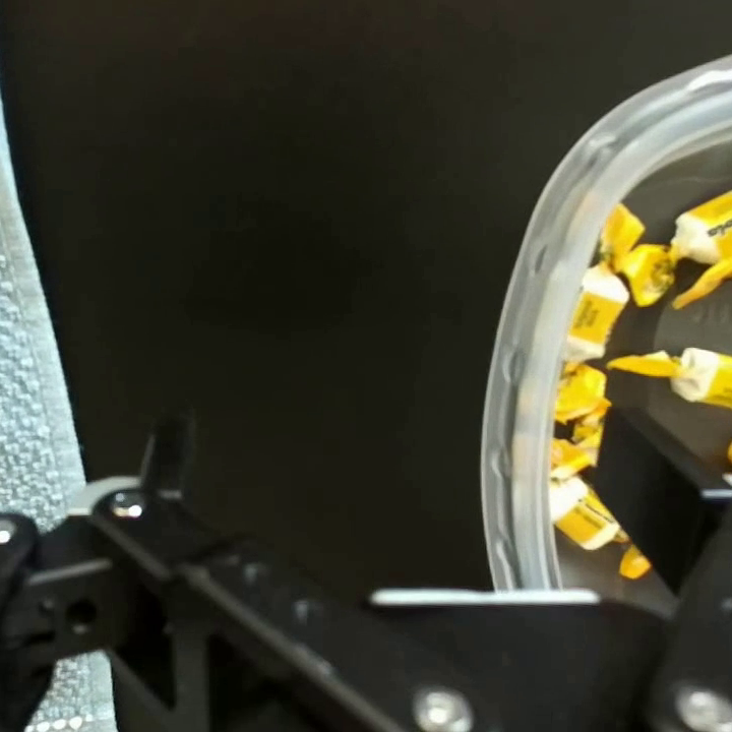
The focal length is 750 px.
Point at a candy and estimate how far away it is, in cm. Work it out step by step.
Pixel: (721, 379)
Opposite edges: (683, 397), (694, 348)
Span in the image = √((694 − 683)² + (397 − 348)²) = 50 px
Actual span ≈ 1.4 cm
Depth = focal length × actual span / span in the image = 750 × 1.4 / 50 = 21.0 cm
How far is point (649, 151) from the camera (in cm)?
17.7
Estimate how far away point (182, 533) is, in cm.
10.8
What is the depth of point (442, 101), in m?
0.199
